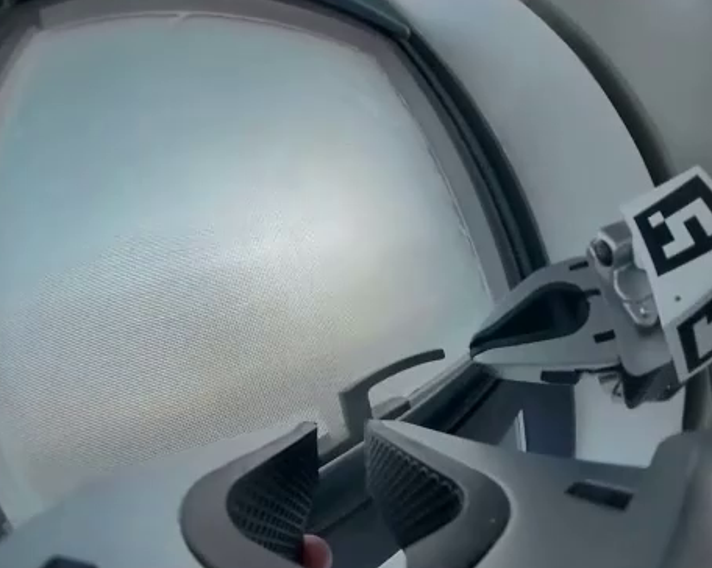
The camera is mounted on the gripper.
(1) Tell me the distance between the camera and point (x=189, y=429). Use mm. Return JSON.
Solution: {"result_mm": 148}
(2) distance from camera to the handle located at (x=386, y=376)? Use mm. Return JSON.
Solution: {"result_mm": 221}
(3) Distance of point (x=436, y=259) from the lens? Use mm. Return JSON.
Solution: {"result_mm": 396}
(4) Where along the depth axis is point (x=405, y=200), counting from the camera? Use mm. Return JSON.
Solution: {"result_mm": 387}
